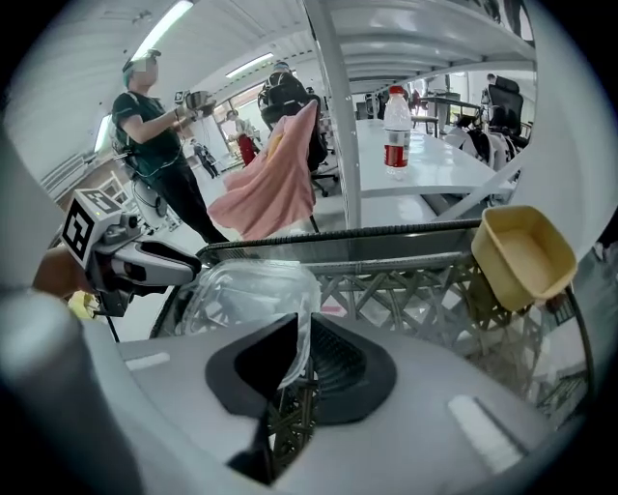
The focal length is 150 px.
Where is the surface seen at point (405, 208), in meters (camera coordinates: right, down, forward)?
(0.618, -0.232, 0.814)

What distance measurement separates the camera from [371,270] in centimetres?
16.0

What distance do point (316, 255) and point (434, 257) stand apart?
15.3 cm

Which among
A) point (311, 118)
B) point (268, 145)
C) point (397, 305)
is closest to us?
point (397, 305)

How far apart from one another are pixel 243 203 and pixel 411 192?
0.65 meters

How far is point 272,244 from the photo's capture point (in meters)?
0.21

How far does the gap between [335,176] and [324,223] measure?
894 mm

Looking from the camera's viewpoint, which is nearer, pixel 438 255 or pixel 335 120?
pixel 438 255

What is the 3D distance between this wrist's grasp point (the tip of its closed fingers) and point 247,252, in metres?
0.16

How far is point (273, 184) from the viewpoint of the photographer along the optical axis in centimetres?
63.7

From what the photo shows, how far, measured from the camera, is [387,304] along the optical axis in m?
0.13

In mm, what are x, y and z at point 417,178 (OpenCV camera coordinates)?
(288, -175, 310)

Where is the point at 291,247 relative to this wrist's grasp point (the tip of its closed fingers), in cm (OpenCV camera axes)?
(-1.7, -5.0, 10.1)

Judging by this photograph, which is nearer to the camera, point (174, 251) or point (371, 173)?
point (174, 251)

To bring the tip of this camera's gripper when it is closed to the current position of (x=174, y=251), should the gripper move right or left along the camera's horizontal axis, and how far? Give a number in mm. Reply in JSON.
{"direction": "left", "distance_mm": 188}

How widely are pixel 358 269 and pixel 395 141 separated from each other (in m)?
0.31

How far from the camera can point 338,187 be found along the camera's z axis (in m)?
1.60

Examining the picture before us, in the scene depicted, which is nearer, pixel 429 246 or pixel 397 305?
pixel 397 305

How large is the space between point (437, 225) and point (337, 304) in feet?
0.54

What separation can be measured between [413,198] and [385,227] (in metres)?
0.97

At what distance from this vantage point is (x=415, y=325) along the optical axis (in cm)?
10.9

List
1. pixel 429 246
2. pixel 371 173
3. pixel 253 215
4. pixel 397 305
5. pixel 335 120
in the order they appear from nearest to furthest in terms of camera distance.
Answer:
pixel 397 305, pixel 429 246, pixel 335 120, pixel 371 173, pixel 253 215

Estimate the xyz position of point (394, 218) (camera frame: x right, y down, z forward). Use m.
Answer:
(0.510, -0.152, 0.780)

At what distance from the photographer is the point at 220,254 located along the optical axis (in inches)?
9.91

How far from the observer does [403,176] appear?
0.32 m

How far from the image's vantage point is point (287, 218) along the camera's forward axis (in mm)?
818
